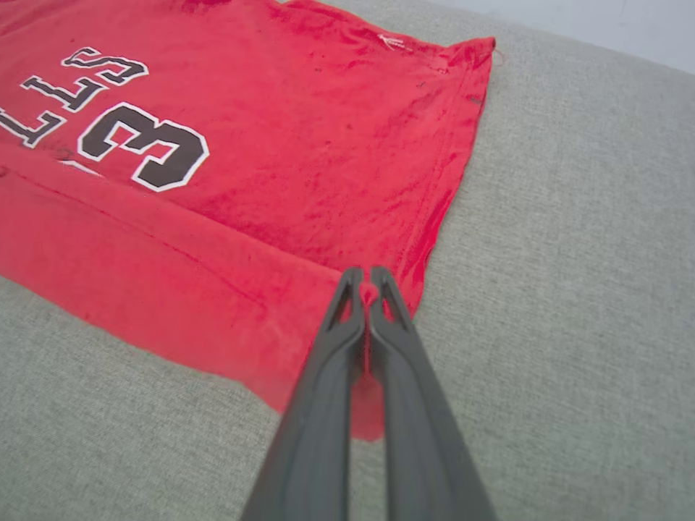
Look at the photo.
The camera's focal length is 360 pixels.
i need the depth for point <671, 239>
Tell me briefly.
The estimated depth of point <671, 239> from the camera is 192 millimetres.
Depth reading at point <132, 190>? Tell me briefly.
The camera is separated from point <132, 190> by 183 millimetres.
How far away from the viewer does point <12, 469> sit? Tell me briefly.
In this image, the depth of point <12, 469> is roughly 155 millimetres.
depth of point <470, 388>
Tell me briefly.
Point <470, 388> appears at a camera distance of 159 millimetres.
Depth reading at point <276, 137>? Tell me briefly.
The distance from the camera to point <276, 137> is 214 millimetres.
